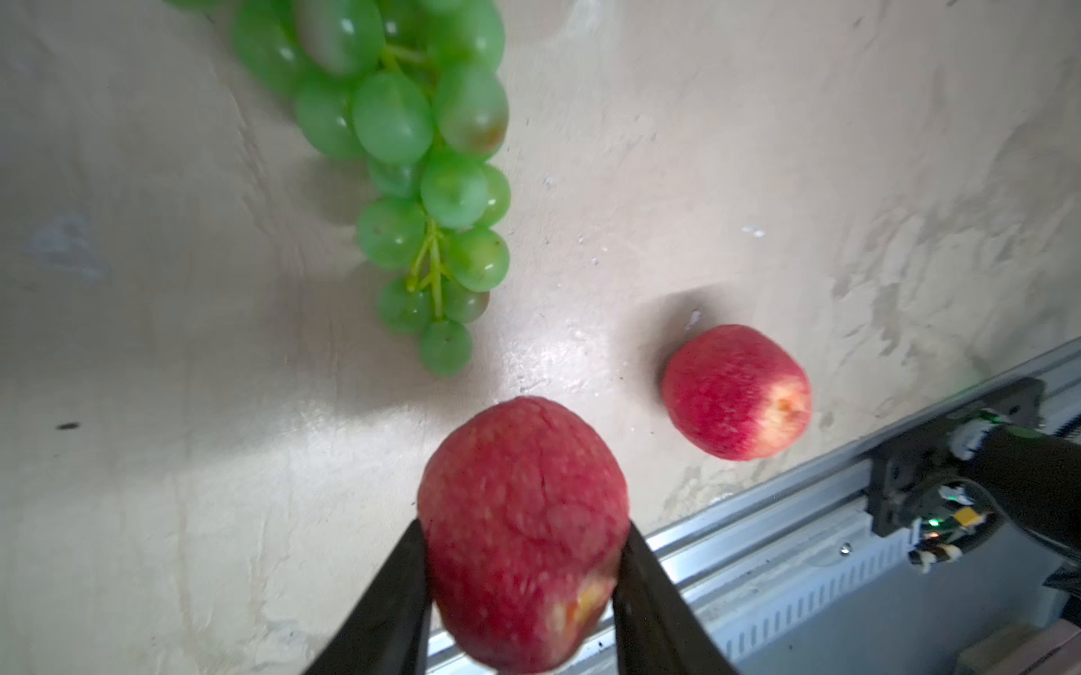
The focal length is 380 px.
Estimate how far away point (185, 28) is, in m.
0.10
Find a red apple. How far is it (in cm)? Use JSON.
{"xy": [733, 387], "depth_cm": 14.7}
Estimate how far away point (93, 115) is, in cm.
10.2
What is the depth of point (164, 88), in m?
0.10
